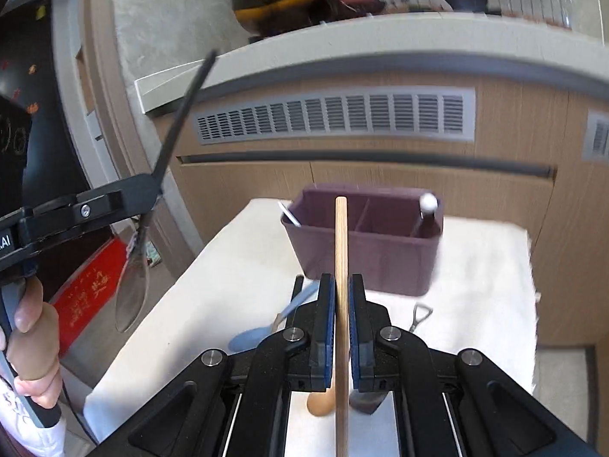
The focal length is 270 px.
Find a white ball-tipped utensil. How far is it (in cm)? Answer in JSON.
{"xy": [428, 203], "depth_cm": 29.4}
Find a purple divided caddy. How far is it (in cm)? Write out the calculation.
Position in the image: (364, 261)
Endpoints: (281, 223), (438, 245)
Apparent span = √((438 - 281)² + (245 - 223)²) = 159 px
Physical span ≈ 17.8 cm
Depth = focal length × physical span / apparent span = 270 × 17.8 / 159 = 30.2 cm
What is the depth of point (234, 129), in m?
0.50
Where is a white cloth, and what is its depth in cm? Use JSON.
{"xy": [213, 265], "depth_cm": 41.7}
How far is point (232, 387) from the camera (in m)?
0.06
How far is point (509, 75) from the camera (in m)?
0.27
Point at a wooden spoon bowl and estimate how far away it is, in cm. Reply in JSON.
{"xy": [319, 403], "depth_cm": 20.1}
